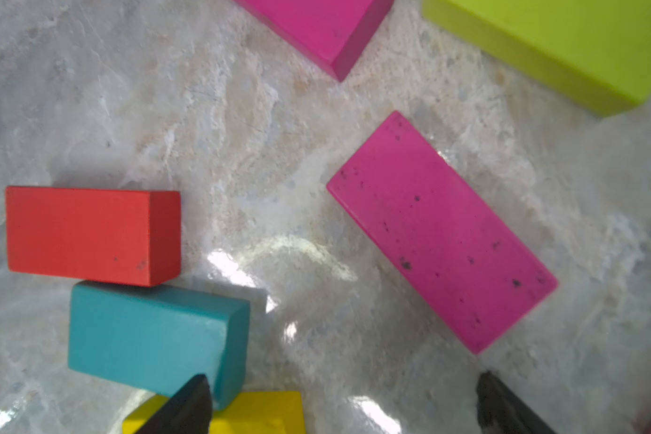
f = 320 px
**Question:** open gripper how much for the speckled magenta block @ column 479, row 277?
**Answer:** About 0.029 metres

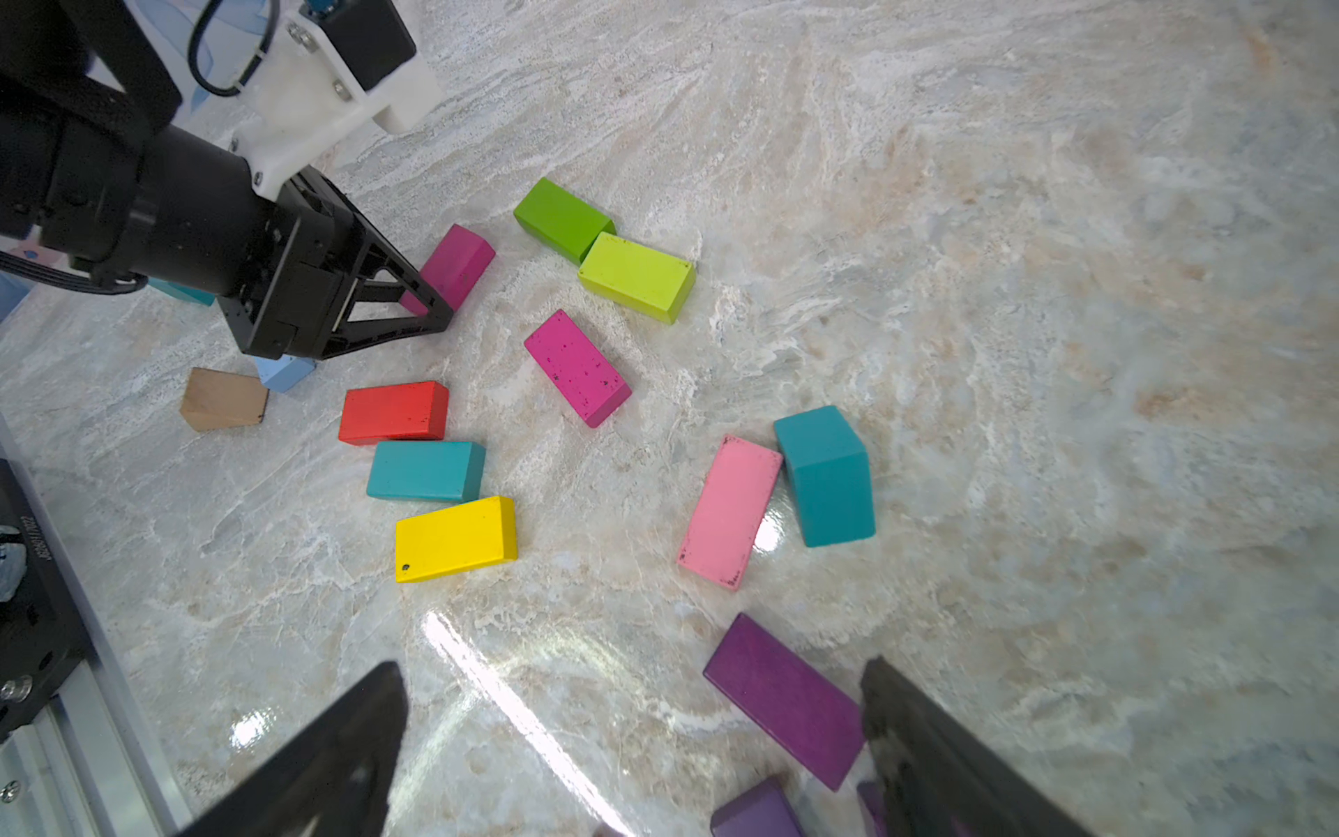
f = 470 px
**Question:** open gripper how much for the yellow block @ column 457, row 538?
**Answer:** About 0.031 metres

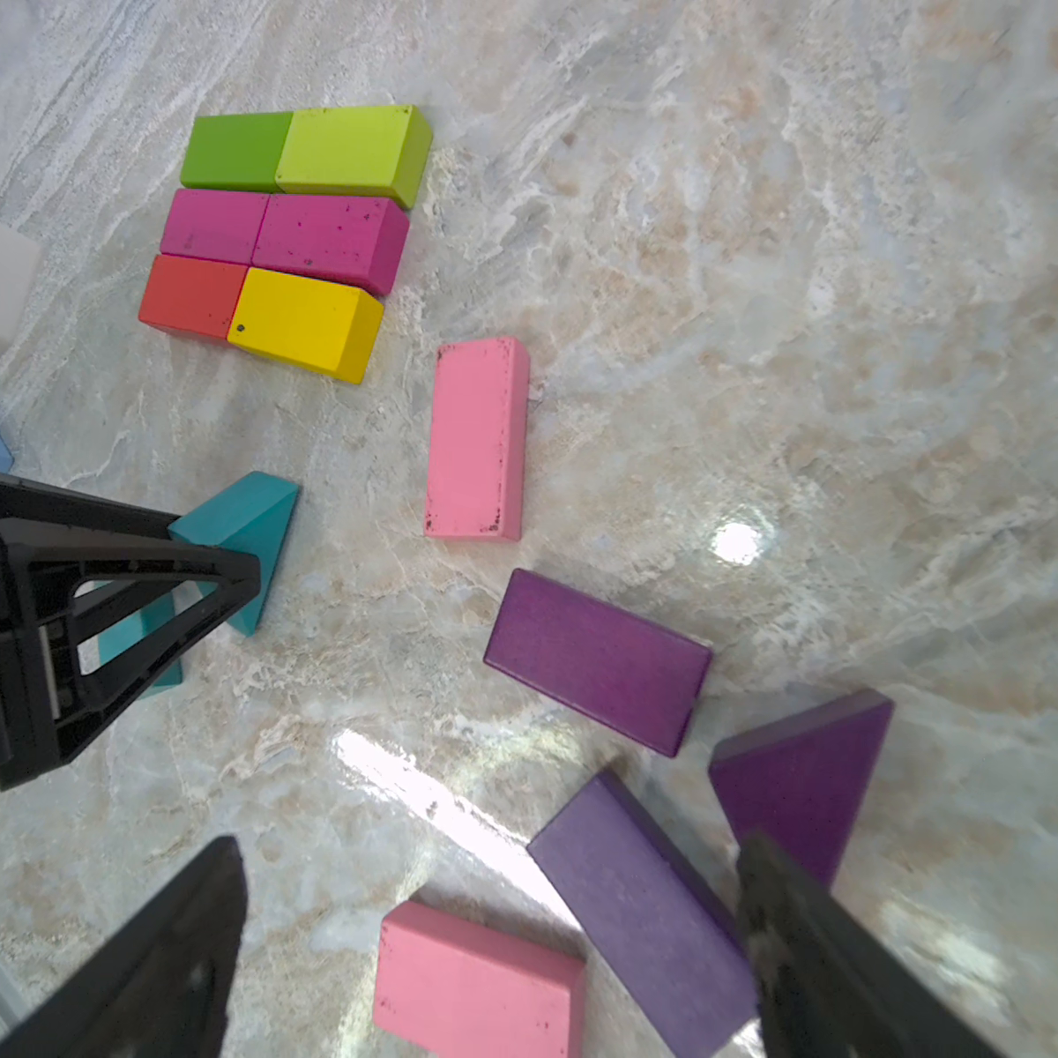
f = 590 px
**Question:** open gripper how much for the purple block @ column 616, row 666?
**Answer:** About 0.029 metres

